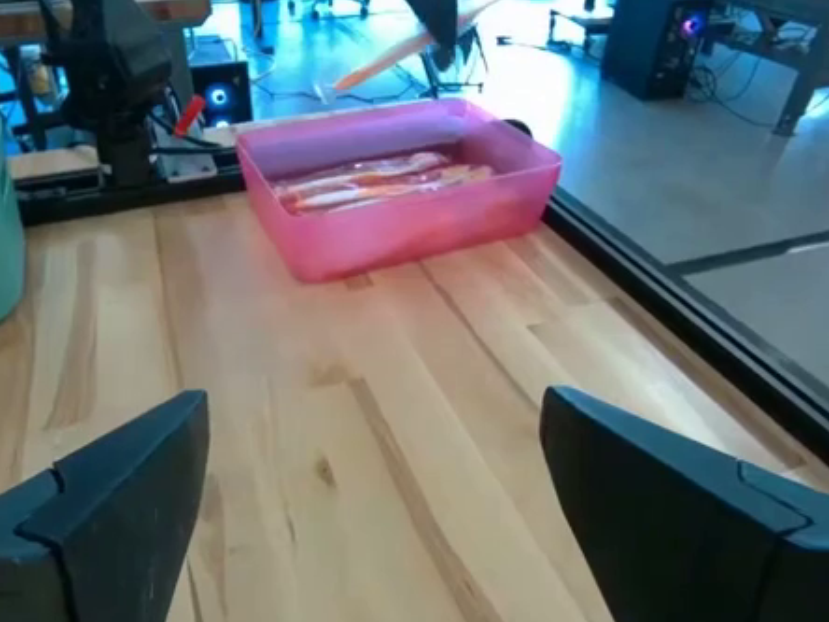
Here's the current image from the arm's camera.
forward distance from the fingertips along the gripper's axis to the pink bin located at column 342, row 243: 37.4 centimetres.
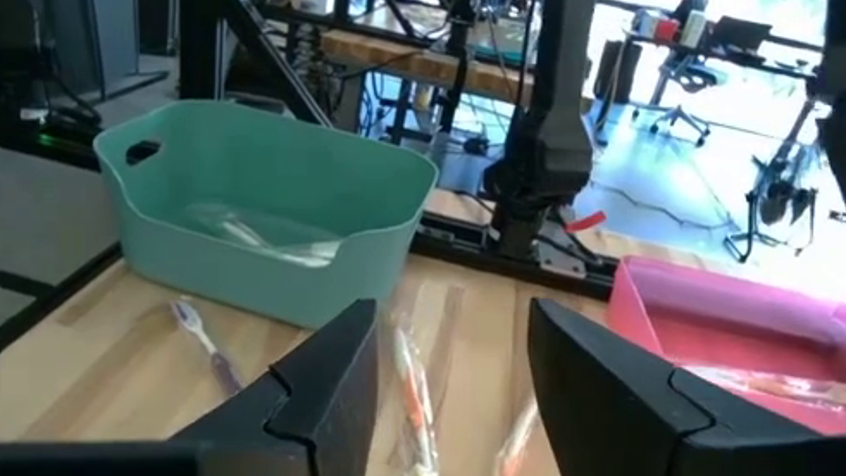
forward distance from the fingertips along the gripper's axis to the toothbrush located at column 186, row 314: 30.5 centimetres.
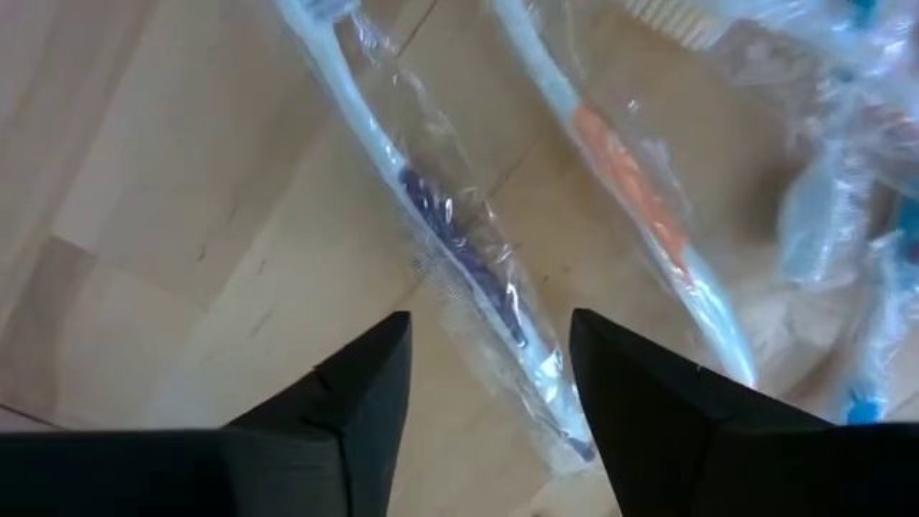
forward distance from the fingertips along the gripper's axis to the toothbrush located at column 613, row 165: 3.1 centimetres.
